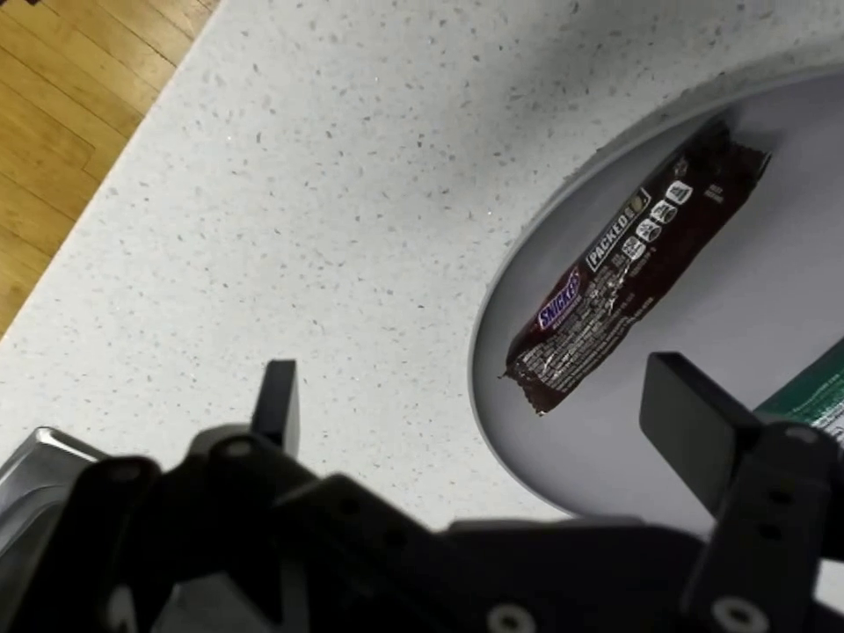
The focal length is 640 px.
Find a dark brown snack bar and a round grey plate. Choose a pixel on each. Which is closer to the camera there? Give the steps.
Dark brown snack bar: at (690, 196), depth ≈ 23.4 cm
Round grey plate: at (799, 266), depth ≈ 27.5 cm
Compare the depths: 23.4 < 27.5
Answer: dark brown snack bar
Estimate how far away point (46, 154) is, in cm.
123.0
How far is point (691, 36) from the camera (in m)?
0.227
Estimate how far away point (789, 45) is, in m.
0.226
